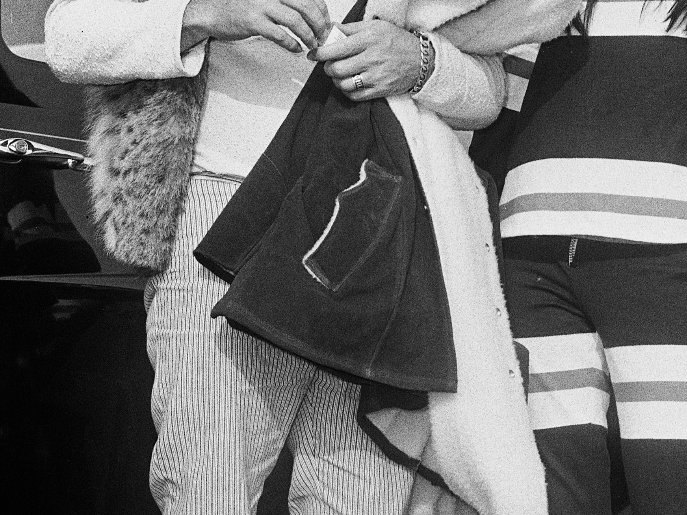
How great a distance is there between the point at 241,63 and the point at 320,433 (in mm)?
567

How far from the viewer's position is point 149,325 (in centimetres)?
283

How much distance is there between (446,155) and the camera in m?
2.86

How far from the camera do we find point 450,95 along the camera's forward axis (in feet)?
9.32

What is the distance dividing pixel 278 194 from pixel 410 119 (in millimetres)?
243

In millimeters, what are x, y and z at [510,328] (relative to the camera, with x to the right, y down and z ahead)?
(258, 110, 2950)

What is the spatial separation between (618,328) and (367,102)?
22.0 inches

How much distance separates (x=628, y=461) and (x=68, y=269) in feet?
3.08

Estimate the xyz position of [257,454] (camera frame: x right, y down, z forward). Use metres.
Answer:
(-0.12, 0.28, 2.80)

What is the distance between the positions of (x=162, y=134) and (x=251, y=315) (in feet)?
1.09

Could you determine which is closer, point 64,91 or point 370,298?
point 370,298

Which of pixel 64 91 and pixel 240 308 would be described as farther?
pixel 64 91

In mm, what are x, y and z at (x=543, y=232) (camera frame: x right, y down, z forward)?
(316, -38, 3008)

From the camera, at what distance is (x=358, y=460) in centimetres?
285

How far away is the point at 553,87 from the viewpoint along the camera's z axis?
307 centimetres

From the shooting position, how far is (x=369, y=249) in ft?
8.83

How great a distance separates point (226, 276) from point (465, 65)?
0.49 metres

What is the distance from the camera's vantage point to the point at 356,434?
285 cm

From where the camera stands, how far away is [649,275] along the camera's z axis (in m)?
2.96

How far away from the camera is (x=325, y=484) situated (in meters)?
2.85

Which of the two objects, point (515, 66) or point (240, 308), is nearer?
point (240, 308)
